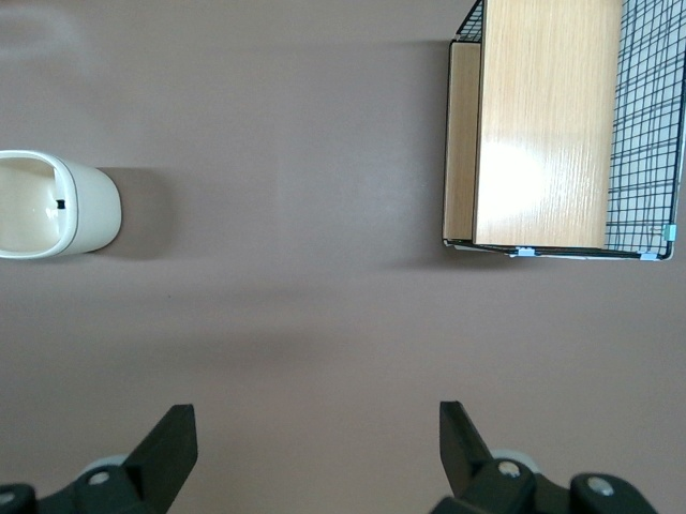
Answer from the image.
(1) From the camera, how far is the spot at pixel (199, 280)? No need to be exact.
Solution: roughly 636 millimeters
(2) Estimate how far from the lens the spot at pixel (259, 19) is. No need to be exact.
Solution: roughly 604 millimeters
(3) How far is the spot at pixel (199, 280) to the spot at pixel (319, 81)? No need to be exact.
Solution: roughly 351 millimeters
(4) Tell me: the spot at pixel (631, 50) or the spot at pixel (79, 99), which is nearer the camera?
Solution: the spot at pixel (631, 50)
(5) Is the spot at pixel (627, 278) more distant from the camera than 1000 millimeters? Write 1 for yes and 0 for no.
Solution: 0
(6) Taking depth into account, what's the distance between the spot at pixel (631, 50) and the spot at pixel (223, 106)? No need to be exact.
Solution: roughly 527 millimeters
(7) For this image, determine the depth of the spot at pixel (223, 106). No need to be exact.
Solution: roughly 614 millimeters
(8) I'd like the distance from the camera to the spot at pixel (319, 81). No need to be exact.
Solution: roughly 614 millimeters
